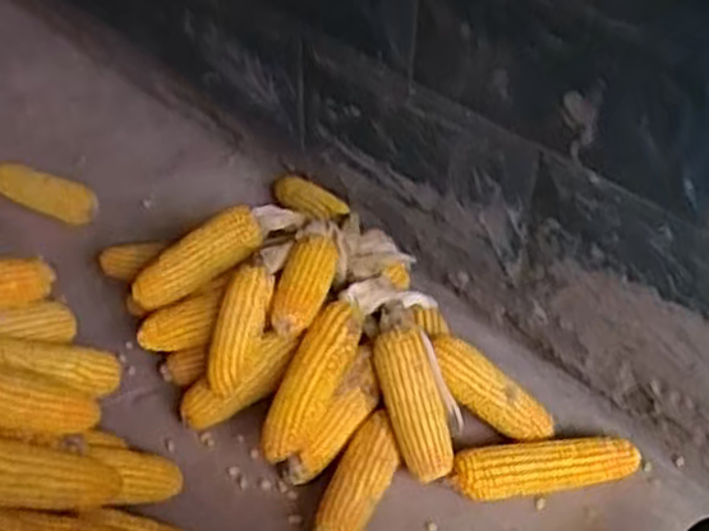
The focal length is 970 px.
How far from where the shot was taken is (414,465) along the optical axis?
104.7cm

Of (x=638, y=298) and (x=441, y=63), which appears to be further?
(x=441, y=63)

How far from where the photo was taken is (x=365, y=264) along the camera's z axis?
1.179m

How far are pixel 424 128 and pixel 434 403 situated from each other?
0.342 meters

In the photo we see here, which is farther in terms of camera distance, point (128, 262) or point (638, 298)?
point (128, 262)

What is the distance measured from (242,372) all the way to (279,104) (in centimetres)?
44.4

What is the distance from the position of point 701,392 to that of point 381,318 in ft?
1.170

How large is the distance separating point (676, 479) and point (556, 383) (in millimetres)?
197

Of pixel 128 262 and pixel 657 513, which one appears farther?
pixel 128 262

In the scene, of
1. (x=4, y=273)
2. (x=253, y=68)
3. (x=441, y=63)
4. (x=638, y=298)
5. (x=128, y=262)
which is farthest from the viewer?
(x=253, y=68)

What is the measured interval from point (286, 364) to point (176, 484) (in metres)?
0.178

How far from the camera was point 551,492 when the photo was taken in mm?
1053

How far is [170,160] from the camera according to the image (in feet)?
5.439

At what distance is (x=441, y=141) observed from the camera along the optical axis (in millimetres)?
1158

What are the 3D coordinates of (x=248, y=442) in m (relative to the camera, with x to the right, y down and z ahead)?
(-0.124, 0.207, 1.134)

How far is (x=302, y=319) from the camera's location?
109.5 cm

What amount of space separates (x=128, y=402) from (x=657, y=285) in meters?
0.643

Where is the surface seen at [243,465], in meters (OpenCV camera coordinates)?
(-0.127, 0.229, 1.112)

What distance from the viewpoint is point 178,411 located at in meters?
1.135

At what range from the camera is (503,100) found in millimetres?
1059

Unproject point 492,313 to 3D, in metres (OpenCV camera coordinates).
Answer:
(0.181, 0.063, 1.271)

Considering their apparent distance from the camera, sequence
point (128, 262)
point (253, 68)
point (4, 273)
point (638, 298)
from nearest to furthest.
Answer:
point (4, 273) < point (638, 298) < point (128, 262) < point (253, 68)

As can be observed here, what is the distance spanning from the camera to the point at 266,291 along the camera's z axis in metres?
1.095
